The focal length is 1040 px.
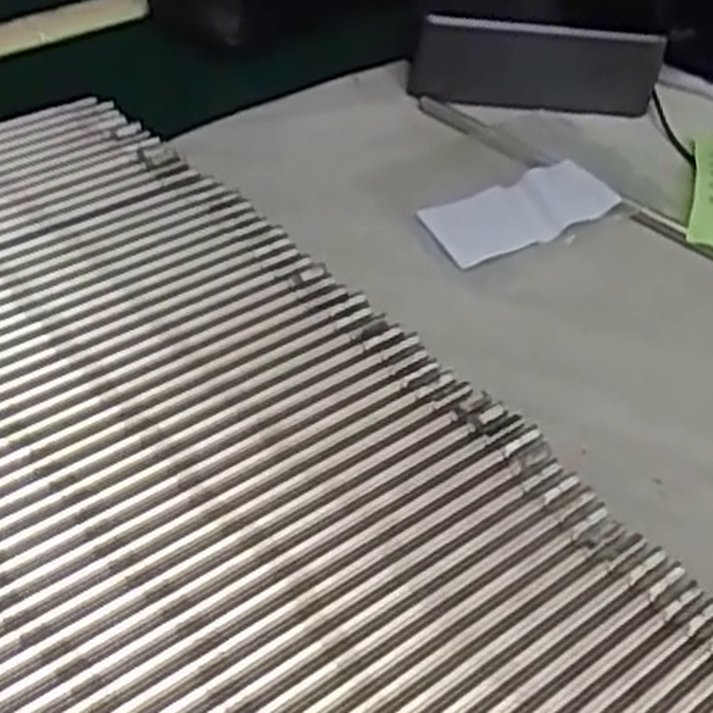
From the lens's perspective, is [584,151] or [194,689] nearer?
[194,689]

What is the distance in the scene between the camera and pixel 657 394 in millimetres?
408

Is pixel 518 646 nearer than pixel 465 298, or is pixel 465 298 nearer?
pixel 518 646

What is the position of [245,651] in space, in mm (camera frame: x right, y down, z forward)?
(-33, 88, 310)

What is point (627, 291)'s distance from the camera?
0.450m

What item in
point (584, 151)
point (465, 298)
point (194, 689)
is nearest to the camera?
point (194, 689)

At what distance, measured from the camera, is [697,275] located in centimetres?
46.8

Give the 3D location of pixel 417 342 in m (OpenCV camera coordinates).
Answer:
(0.025, -0.006, 0.419)

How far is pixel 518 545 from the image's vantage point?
351mm

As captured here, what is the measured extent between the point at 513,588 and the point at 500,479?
1.82 inches

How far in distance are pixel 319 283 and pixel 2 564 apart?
0.583 feet

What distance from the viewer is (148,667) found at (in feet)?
1.001

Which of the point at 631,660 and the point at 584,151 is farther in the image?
the point at 584,151

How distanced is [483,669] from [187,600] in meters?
0.093

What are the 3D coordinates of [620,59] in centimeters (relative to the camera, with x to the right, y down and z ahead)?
(14.0, -15.7, 54.9)

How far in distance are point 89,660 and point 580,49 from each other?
398mm

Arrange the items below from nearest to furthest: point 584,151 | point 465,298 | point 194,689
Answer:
point 194,689, point 465,298, point 584,151

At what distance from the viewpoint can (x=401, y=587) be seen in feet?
1.093

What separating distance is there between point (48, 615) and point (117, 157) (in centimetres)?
25.7

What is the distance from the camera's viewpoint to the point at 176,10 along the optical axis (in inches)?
24.10

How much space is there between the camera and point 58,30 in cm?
61.3

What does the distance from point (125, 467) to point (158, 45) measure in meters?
0.321

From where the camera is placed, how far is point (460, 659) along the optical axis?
1.042 ft
